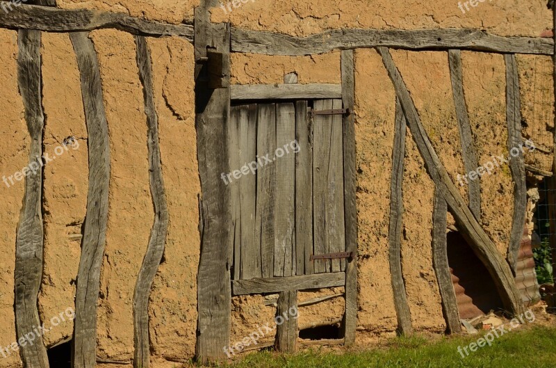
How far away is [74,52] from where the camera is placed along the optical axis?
197 inches

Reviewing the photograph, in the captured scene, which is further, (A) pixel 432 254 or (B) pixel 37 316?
(A) pixel 432 254

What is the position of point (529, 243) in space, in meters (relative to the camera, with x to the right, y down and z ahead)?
(2.91, 0.69, 7.30)

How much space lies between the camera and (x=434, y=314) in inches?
257

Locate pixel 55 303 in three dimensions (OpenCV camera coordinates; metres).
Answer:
(-1.75, 0.94, 4.96)

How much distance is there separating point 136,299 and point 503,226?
156 inches

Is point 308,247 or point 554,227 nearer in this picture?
point 308,247

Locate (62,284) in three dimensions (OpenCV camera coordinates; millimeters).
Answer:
(-1700, 797, 4996)

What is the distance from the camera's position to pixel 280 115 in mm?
5844

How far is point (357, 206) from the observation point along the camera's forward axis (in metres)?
6.16

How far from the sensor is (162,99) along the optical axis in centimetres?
533

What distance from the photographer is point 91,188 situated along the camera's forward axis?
16.7 ft

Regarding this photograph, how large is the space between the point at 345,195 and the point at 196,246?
5.07 ft

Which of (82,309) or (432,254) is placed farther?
(432,254)

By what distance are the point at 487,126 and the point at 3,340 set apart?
5032 mm

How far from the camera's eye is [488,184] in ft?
22.1

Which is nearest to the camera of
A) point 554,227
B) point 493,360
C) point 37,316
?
point 37,316

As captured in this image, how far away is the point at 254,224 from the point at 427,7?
110 inches

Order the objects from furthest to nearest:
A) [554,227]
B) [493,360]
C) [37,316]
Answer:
[554,227] → [493,360] → [37,316]

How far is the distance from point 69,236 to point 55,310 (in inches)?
23.3

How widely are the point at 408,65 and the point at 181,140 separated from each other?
7.99 ft

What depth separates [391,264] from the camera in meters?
6.30

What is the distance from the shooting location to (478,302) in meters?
7.07
